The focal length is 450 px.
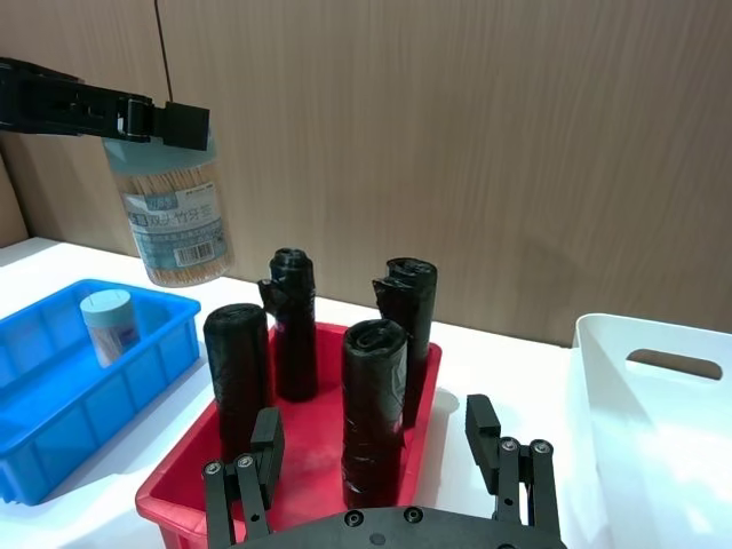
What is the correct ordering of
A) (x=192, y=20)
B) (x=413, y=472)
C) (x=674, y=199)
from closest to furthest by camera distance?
(x=413, y=472) → (x=674, y=199) → (x=192, y=20)

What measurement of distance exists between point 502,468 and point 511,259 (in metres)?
0.448

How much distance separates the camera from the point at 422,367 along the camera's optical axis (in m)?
0.422

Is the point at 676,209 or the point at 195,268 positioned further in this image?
the point at 676,209

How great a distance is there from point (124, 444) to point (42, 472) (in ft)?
0.229

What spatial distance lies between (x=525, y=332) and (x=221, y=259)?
0.463 meters

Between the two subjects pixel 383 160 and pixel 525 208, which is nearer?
pixel 525 208

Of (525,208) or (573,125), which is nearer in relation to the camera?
(573,125)

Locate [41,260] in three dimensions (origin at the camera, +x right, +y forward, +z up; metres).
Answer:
(-0.557, 0.771, 0.026)

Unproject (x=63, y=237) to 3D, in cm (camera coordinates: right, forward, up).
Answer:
(-56.1, 83.4, 7.1)

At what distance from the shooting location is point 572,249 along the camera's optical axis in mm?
522

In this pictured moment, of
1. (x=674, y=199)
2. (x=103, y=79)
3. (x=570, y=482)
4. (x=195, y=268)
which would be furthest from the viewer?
(x=103, y=79)

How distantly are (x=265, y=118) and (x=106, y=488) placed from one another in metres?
0.452

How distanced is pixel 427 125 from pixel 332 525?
0.483 metres

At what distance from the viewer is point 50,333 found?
51.7 cm

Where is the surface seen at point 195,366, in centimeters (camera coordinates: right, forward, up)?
(-19.7, 52.3, -10.7)

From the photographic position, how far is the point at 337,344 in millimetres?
480

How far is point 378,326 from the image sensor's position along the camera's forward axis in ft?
1.034

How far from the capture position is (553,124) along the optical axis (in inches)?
18.66

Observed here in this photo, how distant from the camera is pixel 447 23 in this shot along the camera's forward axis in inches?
18.52

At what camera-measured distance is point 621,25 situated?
0.418 m

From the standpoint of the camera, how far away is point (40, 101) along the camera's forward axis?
0.529ft

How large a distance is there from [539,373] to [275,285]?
12.94 inches
